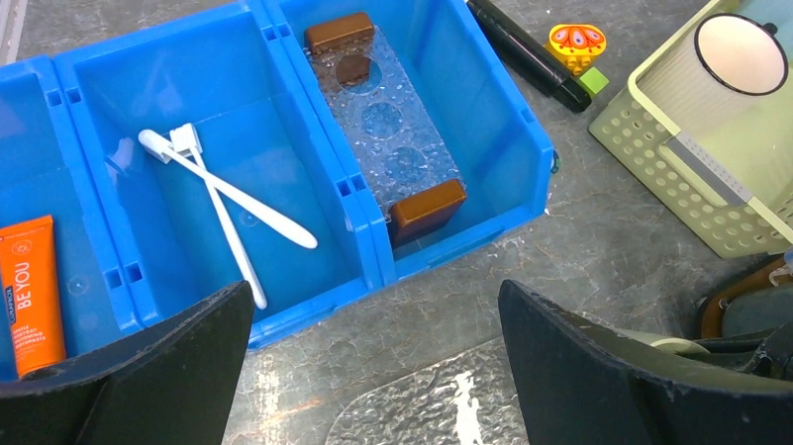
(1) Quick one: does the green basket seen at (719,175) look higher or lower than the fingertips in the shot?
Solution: higher
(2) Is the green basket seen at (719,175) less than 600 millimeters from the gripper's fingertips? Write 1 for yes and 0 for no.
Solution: 1
